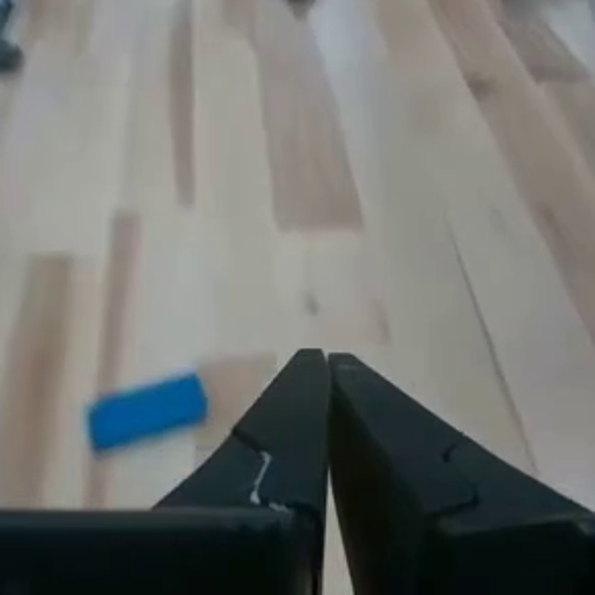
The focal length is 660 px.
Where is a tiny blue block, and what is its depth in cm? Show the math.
Position in the image: (141, 412)
Edges: (89, 428), (204, 394)
Span in pixels = √((204 - 89)² + (428 - 394)²) = 120 px
Real span ≈ 4.9 cm
Distance from the camera = focal length × real span / span in pixels = 660 × 4.9 / 120 = 27.0 cm
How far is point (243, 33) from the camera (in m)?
0.48
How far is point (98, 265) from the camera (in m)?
0.34
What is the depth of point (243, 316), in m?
0.31
